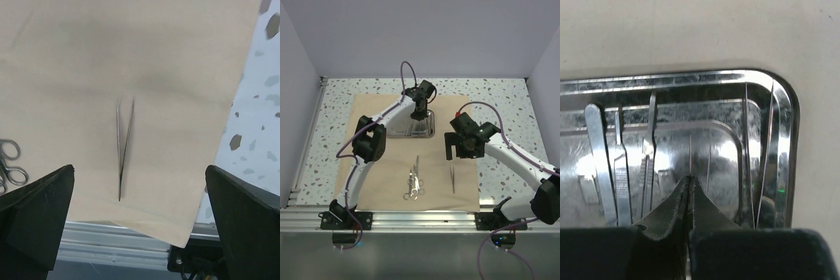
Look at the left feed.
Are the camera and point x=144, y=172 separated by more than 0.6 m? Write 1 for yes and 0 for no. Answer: 0
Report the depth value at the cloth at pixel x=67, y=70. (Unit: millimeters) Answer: approx. 227 mm
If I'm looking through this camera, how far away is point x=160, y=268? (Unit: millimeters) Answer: approx. 364 mm
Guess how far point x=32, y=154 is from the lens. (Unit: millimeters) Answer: approx. 275 mm
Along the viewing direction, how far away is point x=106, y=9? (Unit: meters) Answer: approx. 0.201 m
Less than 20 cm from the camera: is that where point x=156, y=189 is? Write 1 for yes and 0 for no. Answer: 0
